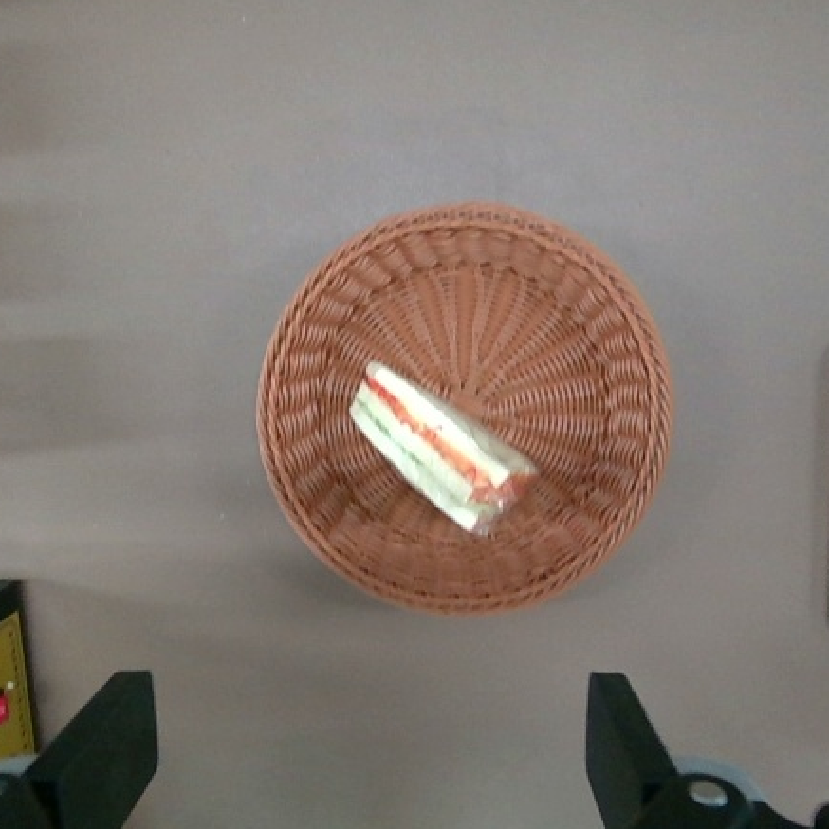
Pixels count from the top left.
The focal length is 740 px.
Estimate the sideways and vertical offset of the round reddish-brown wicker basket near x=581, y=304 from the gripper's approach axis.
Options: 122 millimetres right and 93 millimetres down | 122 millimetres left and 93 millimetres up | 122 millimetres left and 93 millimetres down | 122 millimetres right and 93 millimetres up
122 millimetres right and 93 millimetres up
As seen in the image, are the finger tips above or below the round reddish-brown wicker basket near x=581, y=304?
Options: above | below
below
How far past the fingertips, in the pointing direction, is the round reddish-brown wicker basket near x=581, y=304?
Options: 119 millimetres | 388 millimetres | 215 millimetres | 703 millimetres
388 millimetres
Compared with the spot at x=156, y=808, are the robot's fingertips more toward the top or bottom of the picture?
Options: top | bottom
top
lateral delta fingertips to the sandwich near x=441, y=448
20 millimetres right
